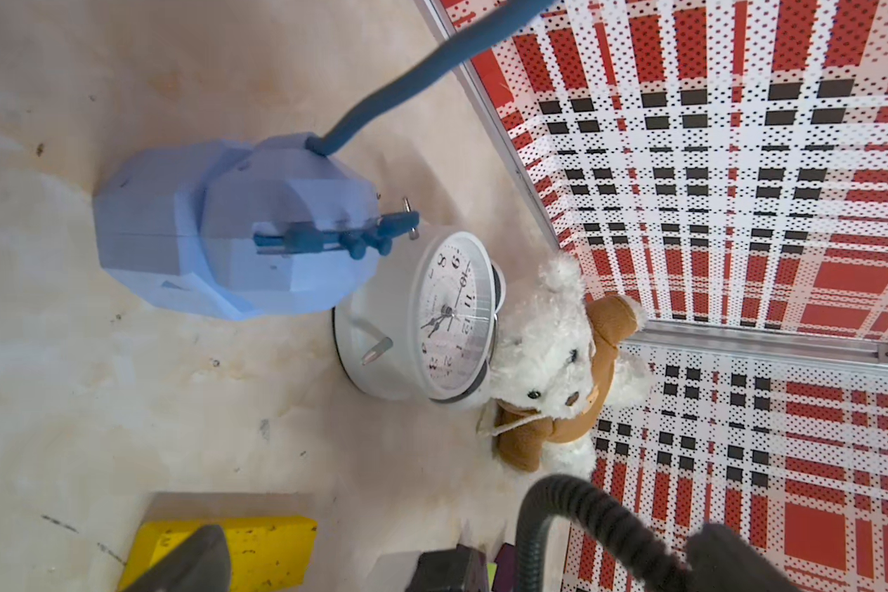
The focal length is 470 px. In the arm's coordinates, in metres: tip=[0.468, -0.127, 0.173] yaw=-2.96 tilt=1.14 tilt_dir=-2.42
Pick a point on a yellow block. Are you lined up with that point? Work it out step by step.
Yellow block: pixel (270, 543)
Spot straight below the gripper: (77, 440)
Error right in the picture: about 0.075 m
Error up in the picture: about -0.064 m
Picture right, in the arm's axes = (cos(yaw), sin(yaw)) = (cos(-2.96), sin(-2.96)) = (-0.984, -0.181)
Picture up, in the arm's axes = (-sin(yaw), cos(yaw)) = (0.181, -0.984)
Move = error right * picture right + error up * picture up = 0.075 * (-0.984, -0.181) + (-0.064) * (0.181, -0.984) = (-0.085, 0.049) m
Goal = tip + move = (0.468, -0.127) + (-0.085, 0.049) = (0.383, -0.078) m
Distance to move = sqrt((-0.085)^2 + 0.049^2) = 0.098 m
Lined up (within 0.02 m)? 0.098 >= 0.02, so no
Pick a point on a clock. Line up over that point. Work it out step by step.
Clock: pixel (415, 327)
Spot straight below the gripper: (77, 440)
Error right in the picture: about 0.131 m
Error up in the picture: about 0.032 m
Picture right, in the arm's axes = (cos(yaw), sin(yaw)) = (cos(-2.96), sin(-2.96)) = (-0.984, -0.181)
Picture up, in the arm's axes = (-sin(yaw), cos(yaw)) = (0.181, -0.984)
Move = error right * picture right + error up * picture up = 0.131 * (-0.984, -0.181) + 0.032 * (0.181, -0.984) = (-0.123, -0.055) m
Goal = tip + move = (0.468, -0.127) + (-0.123, -0.055) = (0.345, -0.182) m
Distance to move = sqrt((-0.123)^2 + (-0.055)^2) = 0.135 m
Lined up before the move (within 0.02 m)? 0.135 >= 0.02, so no
